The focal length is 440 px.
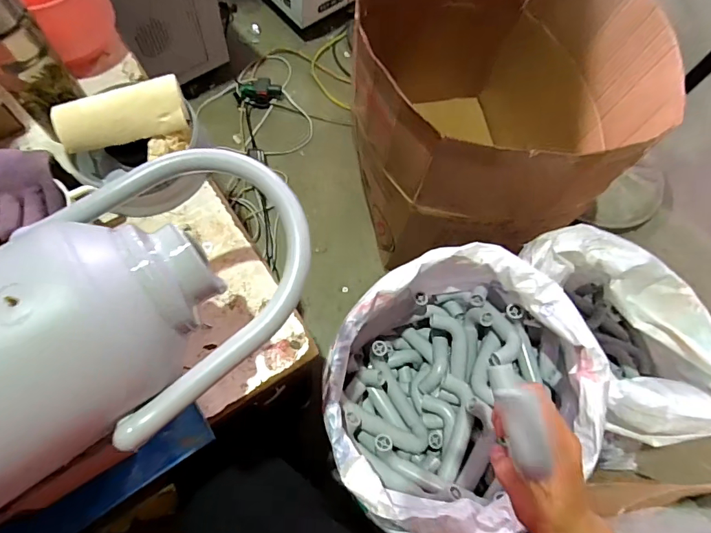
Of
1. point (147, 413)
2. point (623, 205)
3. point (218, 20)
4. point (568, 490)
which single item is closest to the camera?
point (147, 413)

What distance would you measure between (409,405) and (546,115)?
89.3cm

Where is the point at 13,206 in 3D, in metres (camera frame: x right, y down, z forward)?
(-0.362, -0.063, 0.444)

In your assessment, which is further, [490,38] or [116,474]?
[490,38]

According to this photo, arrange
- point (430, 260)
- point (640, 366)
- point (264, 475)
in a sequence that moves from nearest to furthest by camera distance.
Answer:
1. point (264, 475)
2. point (430, 260)
3. point (640, 366)

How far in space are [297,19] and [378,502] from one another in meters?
1.455

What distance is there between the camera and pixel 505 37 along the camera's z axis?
1249mm

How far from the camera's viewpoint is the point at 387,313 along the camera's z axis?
2.660 ft

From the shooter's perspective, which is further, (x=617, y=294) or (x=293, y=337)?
(x=617, y=294)

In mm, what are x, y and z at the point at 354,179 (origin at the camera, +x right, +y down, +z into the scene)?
(-9, -264, 1335)

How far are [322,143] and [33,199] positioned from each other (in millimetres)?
1017

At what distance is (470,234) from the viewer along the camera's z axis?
105.6 centimetres

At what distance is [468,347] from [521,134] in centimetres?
81.0

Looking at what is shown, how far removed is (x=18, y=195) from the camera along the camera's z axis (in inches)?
17.62

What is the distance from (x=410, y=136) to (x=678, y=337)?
1.926 ft

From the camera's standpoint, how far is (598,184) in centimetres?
93.3

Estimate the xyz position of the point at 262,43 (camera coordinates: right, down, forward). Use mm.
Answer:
(-330, -785, 1525)

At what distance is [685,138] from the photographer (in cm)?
153.0

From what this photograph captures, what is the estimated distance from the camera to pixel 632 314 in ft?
2.755

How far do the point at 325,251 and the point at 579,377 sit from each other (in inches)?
29.42

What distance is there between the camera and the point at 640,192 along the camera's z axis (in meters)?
1.423

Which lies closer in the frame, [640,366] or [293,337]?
[293,337]

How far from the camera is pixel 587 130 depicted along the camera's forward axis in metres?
1.124
